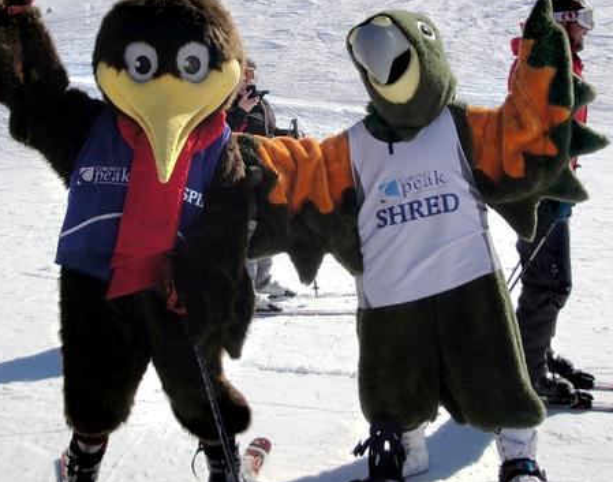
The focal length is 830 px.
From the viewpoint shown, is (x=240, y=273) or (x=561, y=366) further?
(x=561, y=366)

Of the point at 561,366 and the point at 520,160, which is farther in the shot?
the point at 561,366

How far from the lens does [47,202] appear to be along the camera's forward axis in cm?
786

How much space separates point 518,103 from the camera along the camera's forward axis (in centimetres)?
262

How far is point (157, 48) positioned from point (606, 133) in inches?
389

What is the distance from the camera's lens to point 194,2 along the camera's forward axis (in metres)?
2.54

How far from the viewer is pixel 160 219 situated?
2481 millimetres

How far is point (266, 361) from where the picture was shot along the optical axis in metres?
4.29

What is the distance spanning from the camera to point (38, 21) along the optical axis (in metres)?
2.67

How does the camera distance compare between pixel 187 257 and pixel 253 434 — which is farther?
pixel 253 434

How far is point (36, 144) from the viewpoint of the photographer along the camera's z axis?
261cm

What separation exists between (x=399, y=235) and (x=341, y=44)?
1461 cm

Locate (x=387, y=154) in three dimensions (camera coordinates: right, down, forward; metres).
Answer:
(0.26, -0.28, 2.67)

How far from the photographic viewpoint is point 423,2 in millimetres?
20418

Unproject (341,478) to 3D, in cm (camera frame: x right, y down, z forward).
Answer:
(13, 89, 314)

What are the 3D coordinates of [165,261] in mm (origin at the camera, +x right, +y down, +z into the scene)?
(-430, 63, 2524)

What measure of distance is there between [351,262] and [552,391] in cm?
134

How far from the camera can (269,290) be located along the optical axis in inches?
214

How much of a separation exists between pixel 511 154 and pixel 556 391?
1398mm

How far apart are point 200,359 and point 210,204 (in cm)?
48

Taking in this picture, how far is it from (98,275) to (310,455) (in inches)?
49.6
